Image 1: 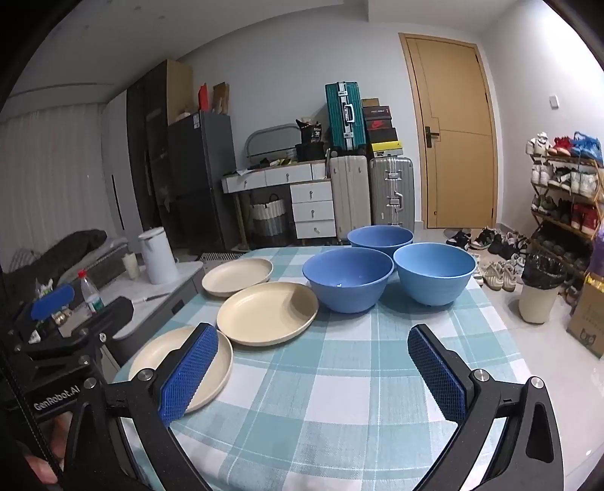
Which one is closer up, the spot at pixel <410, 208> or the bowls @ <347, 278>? the bowls @ <347, 278>
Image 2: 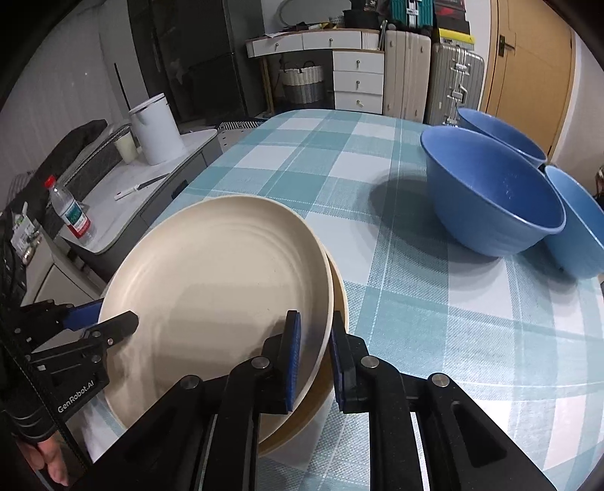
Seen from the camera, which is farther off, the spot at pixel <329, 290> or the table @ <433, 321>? the table @ <433, 321>
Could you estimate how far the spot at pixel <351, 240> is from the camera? 0.7 ft
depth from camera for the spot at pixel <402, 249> 0.7 ft
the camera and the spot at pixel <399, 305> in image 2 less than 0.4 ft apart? no
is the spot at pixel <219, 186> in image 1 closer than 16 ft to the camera yes
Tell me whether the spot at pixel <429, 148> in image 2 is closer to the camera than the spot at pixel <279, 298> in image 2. no
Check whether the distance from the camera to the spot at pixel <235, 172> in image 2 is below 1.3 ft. yes
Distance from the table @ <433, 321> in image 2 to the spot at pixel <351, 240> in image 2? 0.3 ft
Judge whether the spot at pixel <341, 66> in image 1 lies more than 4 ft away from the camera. yes
